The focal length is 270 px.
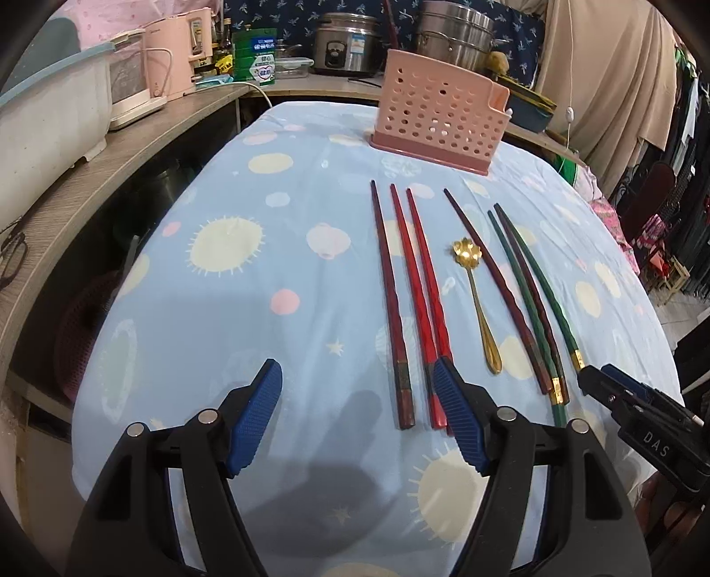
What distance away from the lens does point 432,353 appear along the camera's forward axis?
15.9cm

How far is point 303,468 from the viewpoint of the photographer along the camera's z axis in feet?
0.366

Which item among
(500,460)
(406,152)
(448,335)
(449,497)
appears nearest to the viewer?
(500,460)

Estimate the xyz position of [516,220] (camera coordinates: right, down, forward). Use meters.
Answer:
(0.193, -0.081, 0.281)

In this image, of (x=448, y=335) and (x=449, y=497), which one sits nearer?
(x=449, y=497)

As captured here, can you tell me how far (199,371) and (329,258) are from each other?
11.9 cm

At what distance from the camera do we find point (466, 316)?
7.22 inches

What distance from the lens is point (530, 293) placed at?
8.14 inches

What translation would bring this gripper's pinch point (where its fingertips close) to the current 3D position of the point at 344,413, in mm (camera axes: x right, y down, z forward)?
(-6, 31, 3)

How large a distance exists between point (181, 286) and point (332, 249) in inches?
4.60

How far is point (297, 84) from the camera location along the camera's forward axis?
598 mm

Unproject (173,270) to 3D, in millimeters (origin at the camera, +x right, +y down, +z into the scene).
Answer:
(-139, -14, 175)

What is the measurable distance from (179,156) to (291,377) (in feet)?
1.971

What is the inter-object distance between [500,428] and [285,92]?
0.752 meters

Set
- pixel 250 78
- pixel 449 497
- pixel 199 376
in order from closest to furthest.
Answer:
pixel 449 497 → pixel 199 376 → pixel 250 78

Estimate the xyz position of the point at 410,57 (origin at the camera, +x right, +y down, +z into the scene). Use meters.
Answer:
(0.066, -0.279, 0.237)

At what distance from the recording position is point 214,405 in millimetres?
124

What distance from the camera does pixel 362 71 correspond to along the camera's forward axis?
2.426ft

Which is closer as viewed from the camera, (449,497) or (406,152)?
(449,497)

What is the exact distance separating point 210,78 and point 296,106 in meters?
0.402

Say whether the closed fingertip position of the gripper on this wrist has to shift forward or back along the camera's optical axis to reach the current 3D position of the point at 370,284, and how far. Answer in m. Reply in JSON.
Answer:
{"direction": "forward", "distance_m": 0.060}

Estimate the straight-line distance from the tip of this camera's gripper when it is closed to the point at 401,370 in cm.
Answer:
3.7

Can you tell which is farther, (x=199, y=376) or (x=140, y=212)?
(x=140, y=212)

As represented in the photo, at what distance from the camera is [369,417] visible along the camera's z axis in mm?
133

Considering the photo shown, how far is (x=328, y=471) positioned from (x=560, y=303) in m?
0.240

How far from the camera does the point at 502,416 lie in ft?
0.227

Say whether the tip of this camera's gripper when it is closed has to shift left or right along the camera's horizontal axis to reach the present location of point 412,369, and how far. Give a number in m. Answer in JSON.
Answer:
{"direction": "right", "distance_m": 0.034}
